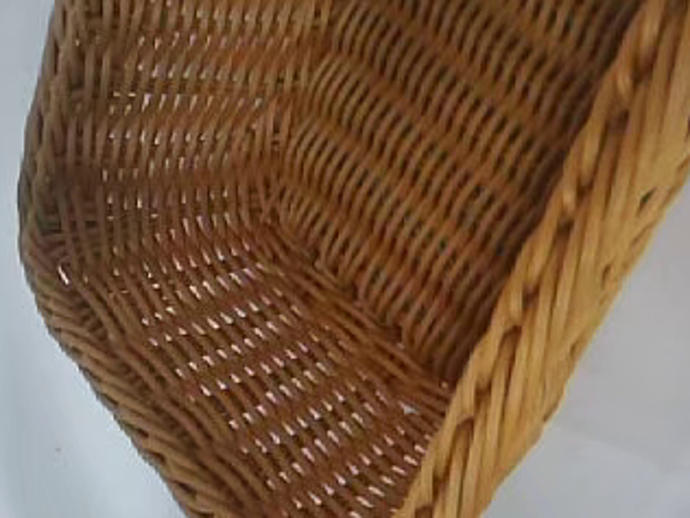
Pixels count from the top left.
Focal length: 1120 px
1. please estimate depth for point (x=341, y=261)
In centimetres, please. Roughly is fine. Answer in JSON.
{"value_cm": 36}
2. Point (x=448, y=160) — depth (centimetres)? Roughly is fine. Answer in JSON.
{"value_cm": 32}
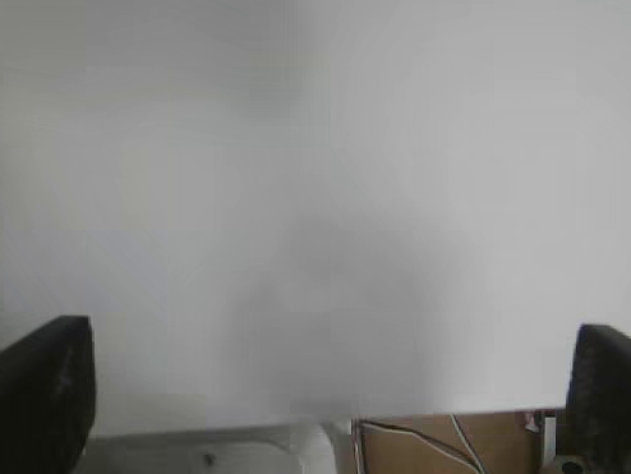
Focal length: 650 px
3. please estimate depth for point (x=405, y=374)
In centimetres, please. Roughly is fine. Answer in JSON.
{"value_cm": 32}
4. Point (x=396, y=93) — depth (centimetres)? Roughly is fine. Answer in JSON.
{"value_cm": 28}
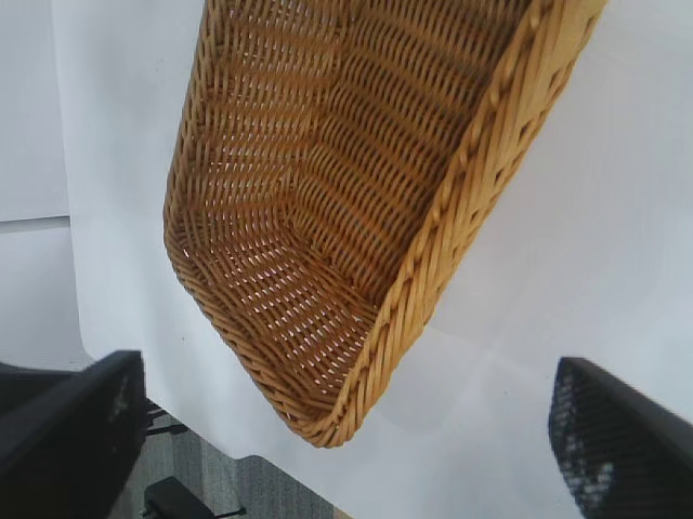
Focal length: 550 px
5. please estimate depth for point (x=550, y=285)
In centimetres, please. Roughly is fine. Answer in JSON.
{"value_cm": 26}
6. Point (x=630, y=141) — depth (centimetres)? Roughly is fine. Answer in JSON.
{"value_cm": 23}
